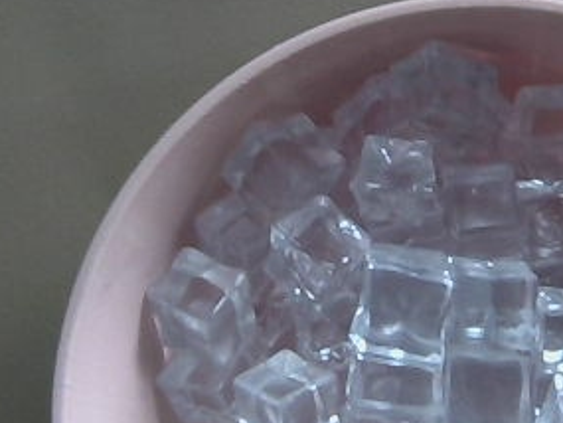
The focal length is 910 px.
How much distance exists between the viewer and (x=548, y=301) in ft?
0.817

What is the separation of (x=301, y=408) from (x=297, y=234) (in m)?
0.048

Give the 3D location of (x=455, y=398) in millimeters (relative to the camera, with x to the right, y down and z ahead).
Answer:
(48, 51, 253)

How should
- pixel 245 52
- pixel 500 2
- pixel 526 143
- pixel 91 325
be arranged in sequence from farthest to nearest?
pixel 245 52, pixel 526 143, pixel 91 325, pixel 500 2

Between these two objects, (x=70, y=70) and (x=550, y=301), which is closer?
(x=550, y=301)

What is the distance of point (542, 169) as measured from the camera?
254mm

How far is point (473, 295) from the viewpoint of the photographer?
0.251 meters

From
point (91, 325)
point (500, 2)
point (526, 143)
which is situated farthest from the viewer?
point (526, 143)

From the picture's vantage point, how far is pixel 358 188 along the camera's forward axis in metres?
0.252

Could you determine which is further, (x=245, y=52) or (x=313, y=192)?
(x=245, y=52)

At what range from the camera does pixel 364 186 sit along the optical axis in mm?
252

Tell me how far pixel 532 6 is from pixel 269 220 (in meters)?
0.095

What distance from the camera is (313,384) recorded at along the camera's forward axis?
258mm

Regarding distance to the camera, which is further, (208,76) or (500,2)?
(208,76)

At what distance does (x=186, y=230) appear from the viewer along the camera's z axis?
0.859 feet

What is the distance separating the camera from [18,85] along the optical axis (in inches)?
12.70

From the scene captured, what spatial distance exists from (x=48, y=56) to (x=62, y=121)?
0.075 ft

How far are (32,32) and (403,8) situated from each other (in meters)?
0.161

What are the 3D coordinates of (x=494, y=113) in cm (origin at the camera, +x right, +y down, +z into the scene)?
(5.9, -2.7, 25.0)

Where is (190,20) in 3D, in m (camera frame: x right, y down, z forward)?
(-0.031, -0.066, 0.314)

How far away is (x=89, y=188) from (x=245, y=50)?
0.072 m

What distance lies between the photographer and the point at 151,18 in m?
0.315

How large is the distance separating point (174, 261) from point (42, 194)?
0.083m
